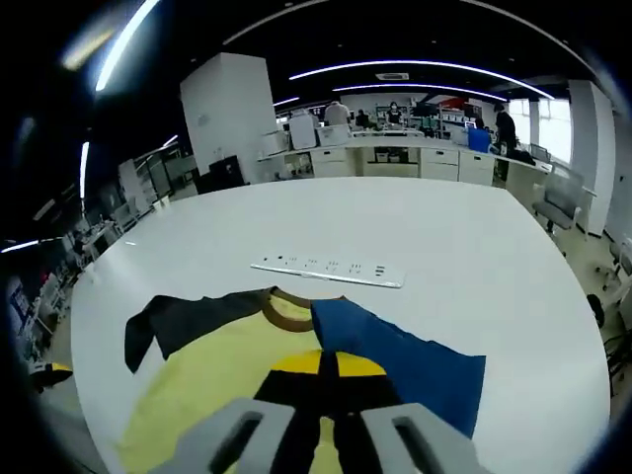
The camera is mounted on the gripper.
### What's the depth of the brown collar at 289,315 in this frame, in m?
About 0.289 m

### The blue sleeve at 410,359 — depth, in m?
About 0.196 m

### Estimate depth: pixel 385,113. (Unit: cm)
About 427.0 cm

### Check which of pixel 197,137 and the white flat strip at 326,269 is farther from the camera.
Pixel 197,137

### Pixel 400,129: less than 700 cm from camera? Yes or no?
Yes

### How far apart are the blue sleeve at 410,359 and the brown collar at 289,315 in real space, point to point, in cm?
About 17.5 cm

